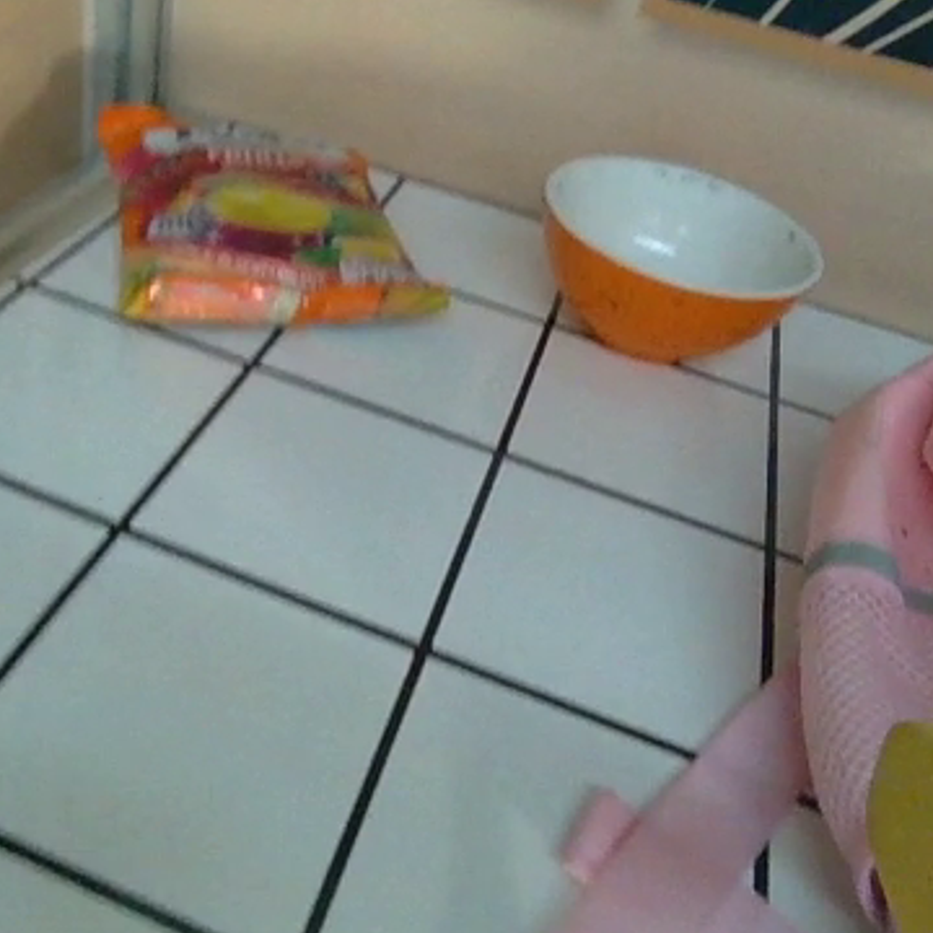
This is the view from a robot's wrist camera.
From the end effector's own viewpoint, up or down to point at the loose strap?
Down.
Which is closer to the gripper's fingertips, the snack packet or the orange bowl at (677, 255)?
The snack packet.
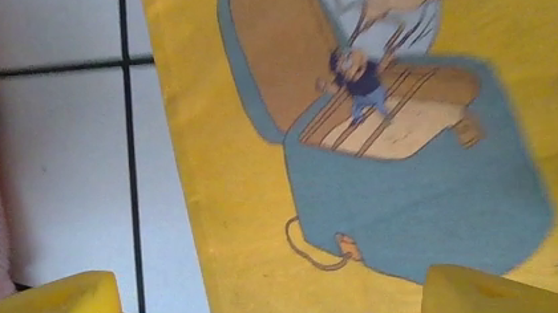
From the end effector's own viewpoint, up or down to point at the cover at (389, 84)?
Up.
